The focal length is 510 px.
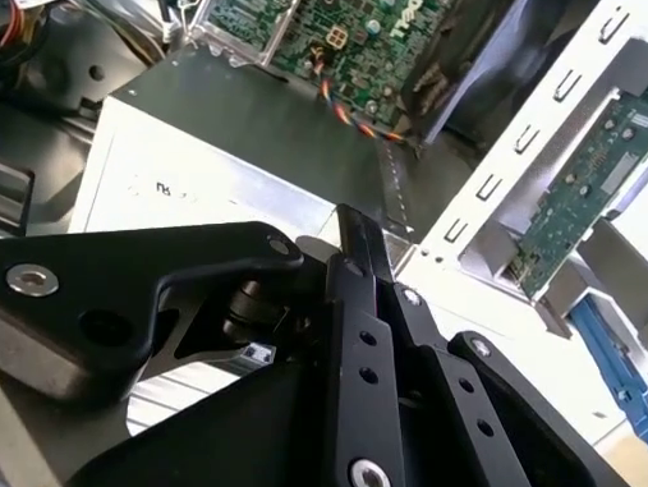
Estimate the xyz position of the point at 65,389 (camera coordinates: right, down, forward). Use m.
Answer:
(-0.033, 0.019, 0.064)

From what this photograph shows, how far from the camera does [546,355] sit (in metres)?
0.465

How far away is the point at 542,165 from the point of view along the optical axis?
365mm

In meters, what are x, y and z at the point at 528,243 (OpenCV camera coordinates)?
(0.145, 0.000, 0.355)

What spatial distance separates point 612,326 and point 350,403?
13.98 inches

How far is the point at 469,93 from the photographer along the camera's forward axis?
0.196 metres

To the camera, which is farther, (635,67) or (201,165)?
(635,67)

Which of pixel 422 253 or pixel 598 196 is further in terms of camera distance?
pixel 598 196

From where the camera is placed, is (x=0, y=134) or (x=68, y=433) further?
(x=0, y=134)

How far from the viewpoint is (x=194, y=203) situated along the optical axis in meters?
0.221

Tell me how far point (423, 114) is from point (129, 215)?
0.137 meters

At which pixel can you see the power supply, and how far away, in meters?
(179,184), 0.217 meters

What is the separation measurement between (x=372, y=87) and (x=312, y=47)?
0.046 m

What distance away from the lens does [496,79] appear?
19.1cm

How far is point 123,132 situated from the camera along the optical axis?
20.6cm

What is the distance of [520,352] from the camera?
1.515 feet

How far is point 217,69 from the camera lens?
0.946 feet

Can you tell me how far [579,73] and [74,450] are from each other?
7.23 inches
